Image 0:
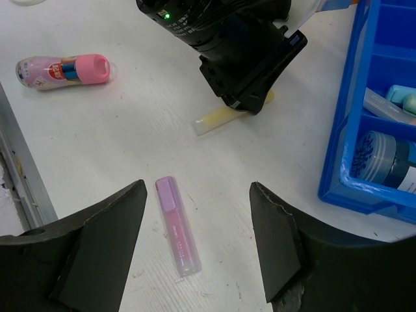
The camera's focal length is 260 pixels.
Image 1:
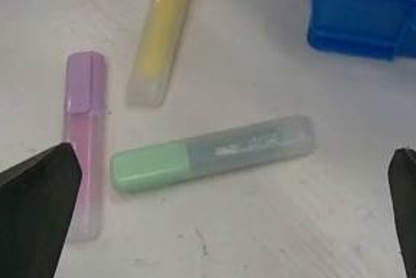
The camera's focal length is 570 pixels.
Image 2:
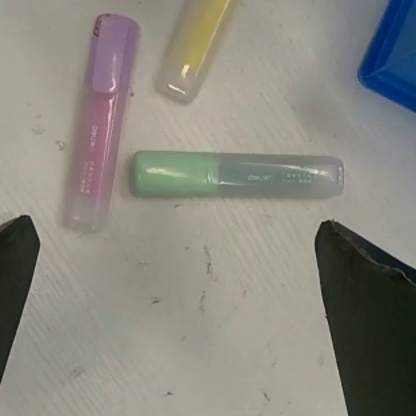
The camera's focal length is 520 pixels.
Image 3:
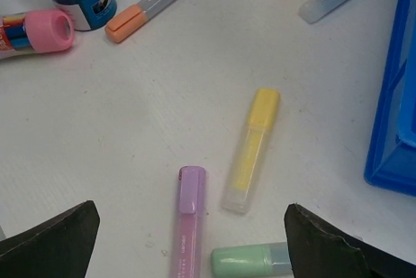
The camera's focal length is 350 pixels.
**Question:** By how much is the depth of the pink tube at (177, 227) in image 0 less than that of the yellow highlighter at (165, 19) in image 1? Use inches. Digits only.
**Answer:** 2.5

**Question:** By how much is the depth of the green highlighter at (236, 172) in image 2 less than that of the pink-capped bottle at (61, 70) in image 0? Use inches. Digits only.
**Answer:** 3.5

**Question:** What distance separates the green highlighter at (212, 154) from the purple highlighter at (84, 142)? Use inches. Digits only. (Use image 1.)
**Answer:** 3.1

